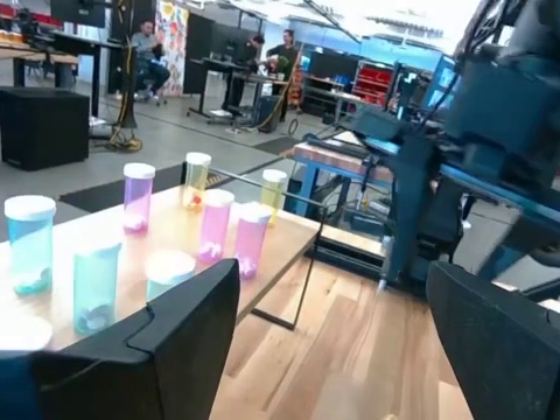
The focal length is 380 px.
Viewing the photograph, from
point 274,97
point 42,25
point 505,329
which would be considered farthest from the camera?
point 274,97

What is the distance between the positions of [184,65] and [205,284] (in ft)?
20.58

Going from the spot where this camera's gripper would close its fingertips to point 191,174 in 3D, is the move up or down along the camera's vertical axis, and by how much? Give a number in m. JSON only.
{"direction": "up", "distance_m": 0.060}

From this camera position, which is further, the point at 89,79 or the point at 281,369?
the point at 89,79

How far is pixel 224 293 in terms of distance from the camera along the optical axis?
0.09m

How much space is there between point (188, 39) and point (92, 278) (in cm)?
619.1

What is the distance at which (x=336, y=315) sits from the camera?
1.809 feet

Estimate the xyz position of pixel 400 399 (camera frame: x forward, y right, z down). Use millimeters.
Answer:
(420, 138, 217)

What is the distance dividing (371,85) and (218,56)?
2.30 meters

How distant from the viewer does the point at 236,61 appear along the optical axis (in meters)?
5.67

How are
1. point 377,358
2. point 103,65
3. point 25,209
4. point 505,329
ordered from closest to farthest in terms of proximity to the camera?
point 505,329, point 25,209, point 377,358, point 103,65

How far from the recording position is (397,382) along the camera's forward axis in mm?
444

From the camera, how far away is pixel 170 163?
12.223 ft

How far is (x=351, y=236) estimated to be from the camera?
839 mm

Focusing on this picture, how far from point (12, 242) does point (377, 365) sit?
40.5 cm

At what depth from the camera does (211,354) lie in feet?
0.28

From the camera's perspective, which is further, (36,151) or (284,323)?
(36,151)

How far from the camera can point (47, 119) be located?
2.95 metres

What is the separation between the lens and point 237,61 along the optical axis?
5672 millimetres

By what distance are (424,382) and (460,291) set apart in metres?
0.44

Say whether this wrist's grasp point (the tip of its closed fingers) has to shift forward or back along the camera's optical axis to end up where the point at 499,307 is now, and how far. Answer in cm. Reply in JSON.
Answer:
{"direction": "back", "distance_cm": 3.6}

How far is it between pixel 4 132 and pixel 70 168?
19.30 inches

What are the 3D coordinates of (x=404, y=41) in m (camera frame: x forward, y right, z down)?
(4.931, 1.659, -2.249)

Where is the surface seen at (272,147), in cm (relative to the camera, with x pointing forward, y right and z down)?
(506.8, -9.3, -82.9)

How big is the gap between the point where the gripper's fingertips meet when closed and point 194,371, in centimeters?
5.0

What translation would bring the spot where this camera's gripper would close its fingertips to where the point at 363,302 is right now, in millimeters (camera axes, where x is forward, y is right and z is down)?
(487, 116, 128)

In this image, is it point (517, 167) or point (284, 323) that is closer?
point (517, 167)
